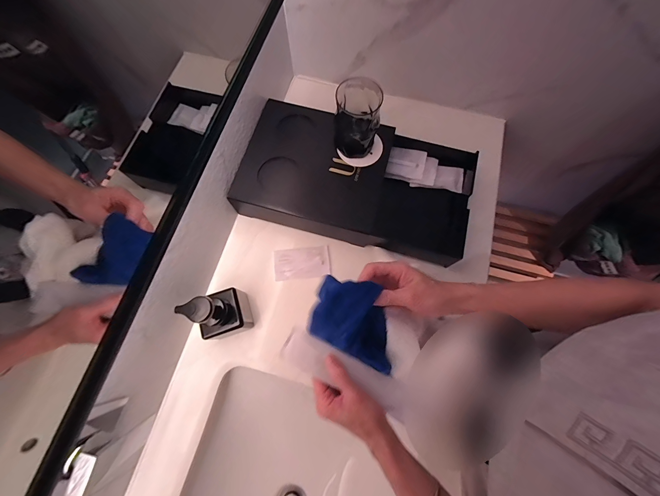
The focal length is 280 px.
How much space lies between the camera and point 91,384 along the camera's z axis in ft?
0.577

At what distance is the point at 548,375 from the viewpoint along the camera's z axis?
0.245 metres

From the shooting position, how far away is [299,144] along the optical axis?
0.515m

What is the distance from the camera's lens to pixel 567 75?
49.9 centimetres

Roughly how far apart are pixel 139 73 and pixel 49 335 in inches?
32.06

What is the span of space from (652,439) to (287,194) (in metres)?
0.472

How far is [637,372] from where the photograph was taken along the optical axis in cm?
19.8

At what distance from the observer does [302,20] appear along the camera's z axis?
21.16 inches

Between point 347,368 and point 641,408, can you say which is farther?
point 347,368

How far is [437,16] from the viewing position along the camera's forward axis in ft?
1.550

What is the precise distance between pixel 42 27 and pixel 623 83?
4.006 feet

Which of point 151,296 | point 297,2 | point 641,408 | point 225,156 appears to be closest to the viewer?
point 641,408

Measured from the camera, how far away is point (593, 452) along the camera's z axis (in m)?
0.179

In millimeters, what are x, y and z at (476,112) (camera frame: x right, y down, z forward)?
(326, -303, 618)

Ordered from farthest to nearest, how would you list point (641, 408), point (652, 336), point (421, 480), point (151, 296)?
1. point (151, 296)
2. point (421, 480)
3. point (652, 336)
4. point (641, 408)

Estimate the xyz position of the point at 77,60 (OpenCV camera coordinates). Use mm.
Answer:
(-666, -492, 730)

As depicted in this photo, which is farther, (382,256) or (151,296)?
(382,256)

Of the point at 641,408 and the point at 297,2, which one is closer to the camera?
the point at 641,408

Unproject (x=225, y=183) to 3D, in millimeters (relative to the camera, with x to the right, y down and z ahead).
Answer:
(-180, -111, 477)

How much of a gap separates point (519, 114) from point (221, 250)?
0.690m

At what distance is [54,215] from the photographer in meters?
0.428

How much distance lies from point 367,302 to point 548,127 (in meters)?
0.618

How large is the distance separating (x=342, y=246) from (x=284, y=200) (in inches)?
5.44
